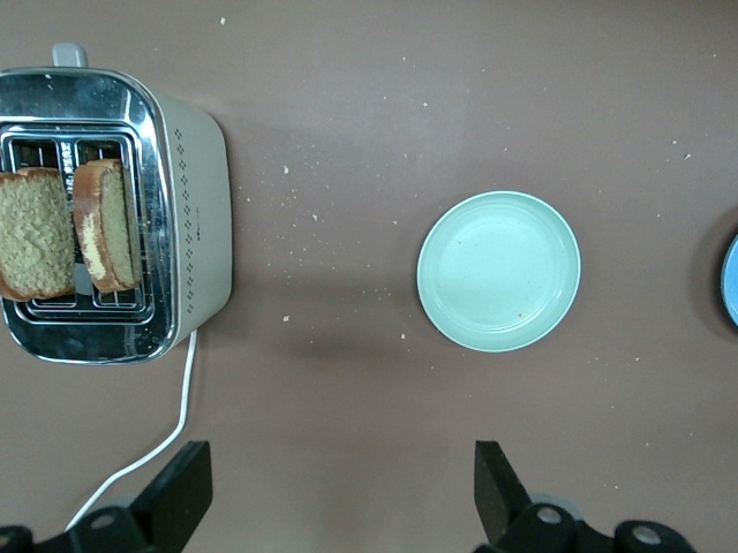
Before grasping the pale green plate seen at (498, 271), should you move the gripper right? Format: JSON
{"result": true}
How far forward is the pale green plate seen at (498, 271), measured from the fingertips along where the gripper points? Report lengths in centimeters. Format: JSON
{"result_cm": 39.7}
